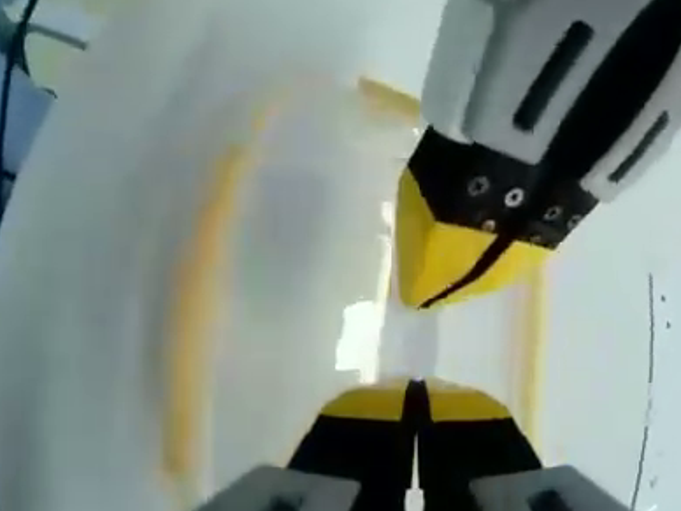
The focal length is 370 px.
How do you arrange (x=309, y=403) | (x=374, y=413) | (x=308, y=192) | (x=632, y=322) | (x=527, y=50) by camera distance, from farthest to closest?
1. (x=632, y=322)
2. (x=308, y=192)
3. (x=309, y=403)
4. (x=374, y=413)
5. (x=527, y=50)

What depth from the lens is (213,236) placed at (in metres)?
0.191

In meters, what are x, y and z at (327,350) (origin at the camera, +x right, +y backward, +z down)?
(-0.008, -0.197, 0.051)

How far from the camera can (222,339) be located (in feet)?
0.599

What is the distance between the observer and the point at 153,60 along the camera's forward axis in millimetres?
197

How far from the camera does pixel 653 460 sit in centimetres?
26.0

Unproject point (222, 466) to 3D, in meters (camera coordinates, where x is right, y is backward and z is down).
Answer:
(-0.068, -0.167, 0.111)

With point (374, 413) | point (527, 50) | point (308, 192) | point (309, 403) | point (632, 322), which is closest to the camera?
point (527, 50)

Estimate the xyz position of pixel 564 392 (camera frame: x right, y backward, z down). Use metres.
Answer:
(0.169, -0.238, 0.114)

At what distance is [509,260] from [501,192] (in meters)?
0.029

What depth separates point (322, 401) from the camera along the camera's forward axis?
0.190 meters

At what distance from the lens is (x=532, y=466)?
0.200 feet

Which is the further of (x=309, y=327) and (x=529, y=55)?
(x=309, y=327)

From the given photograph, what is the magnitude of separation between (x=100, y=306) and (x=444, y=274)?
17.2cm

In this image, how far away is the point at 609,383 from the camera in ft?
0.840

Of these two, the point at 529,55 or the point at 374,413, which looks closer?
the point at 529,55

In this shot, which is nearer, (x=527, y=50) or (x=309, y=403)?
(x=527, y=50)

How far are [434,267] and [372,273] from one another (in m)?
0.115

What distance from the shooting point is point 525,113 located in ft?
0.219

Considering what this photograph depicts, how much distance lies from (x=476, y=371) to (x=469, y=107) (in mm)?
197

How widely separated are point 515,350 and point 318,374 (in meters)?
0.138

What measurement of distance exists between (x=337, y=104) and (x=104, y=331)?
0.198 metres

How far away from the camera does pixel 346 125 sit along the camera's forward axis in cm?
22.9
